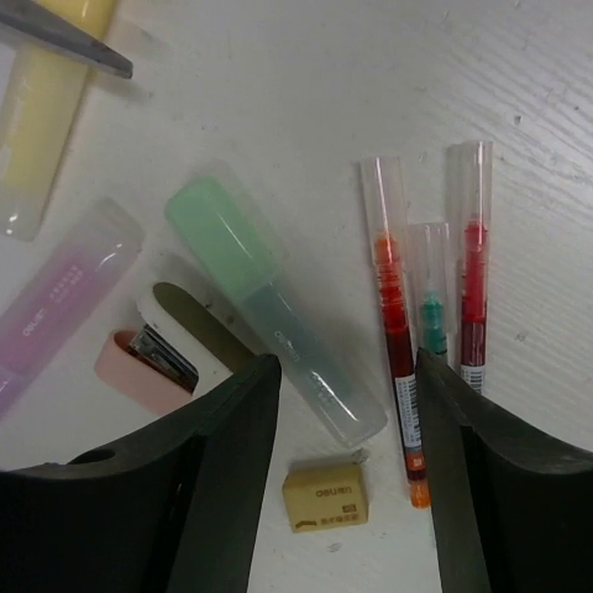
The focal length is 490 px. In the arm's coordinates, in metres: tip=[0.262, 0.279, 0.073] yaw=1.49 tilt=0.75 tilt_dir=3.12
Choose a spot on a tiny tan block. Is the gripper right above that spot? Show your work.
Tiny tan block: at (325, 497)
Going straight down, the gripper lands at: (358, 332)
Error right in the image ≈ -0.014 m
Error up in the image ≈ -0.067 m
Image right, in the arm's axes = (cos(yaw), sin(yaw)) = (cos(1.49), sin(1.49)) = (0.081, 0.997)
Image up, in the arm's axes = (-sin(yaw), cos(yaw)) = (-0.997, 0.081)
Move = error right · image right + error up · image up = -0.014 · (0.081, 0.997) + (-0.067) · (-0.997, 0.081) = (0.066, -0.019) m
Goal = tip + move = (0.262, 0.279) + (0.066, -0.019) = (0.328, 0.260) m
Length of the move = √(0.066² + (-0.019)²) = 0.069 m
Lined up (within 0.02 m)? 0.069 ≥ 0.02, so no
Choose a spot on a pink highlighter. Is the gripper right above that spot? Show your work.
Pink highlighter: at (88, 262)
Going straight down, the gripper lands at: (358, 332)
Error right in the image ≈ -0.108 m
Error up in the image ≈ 0.029 m
Image right, in the arm's axes = (cos(yaw), sin(yaw)) = (cos(1.49), sin(1.49)) = (0.081, 0.997)
Image up, in the arm's axes = (-sin(yaw), cos(yaw)) = (-0.997, 0.081)
Move = error right · image right + error up · image up = -0.108 · (0.081, 0.997) + 0.029 · (-0.997, 0.081) = (-0.038, -0.105) m
Goal = tip + move = (0.262, 0.279) + (-0.038, -0.105) = (0.224, 0.174) m
Length of the move = √((-0.038)² + (-0.105)²) = 0.112 m
Lined up (within 0.02 m)? 0.112 ≥ 0.02, so no
